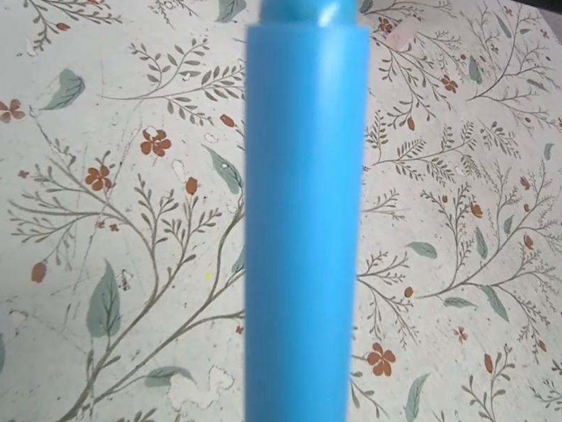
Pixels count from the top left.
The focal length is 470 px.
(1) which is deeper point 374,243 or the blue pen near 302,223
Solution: The more distant is point 374,243.
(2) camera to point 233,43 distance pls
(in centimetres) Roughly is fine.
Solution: It's about 31 cm away.
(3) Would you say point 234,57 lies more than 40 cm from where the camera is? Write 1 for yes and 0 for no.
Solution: 0
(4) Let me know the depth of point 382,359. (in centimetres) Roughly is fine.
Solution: That's 27 cm.
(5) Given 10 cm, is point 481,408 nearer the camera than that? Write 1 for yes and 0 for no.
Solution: 0
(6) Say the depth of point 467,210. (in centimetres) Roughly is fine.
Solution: Point 467,210 sits about 36 cm away.
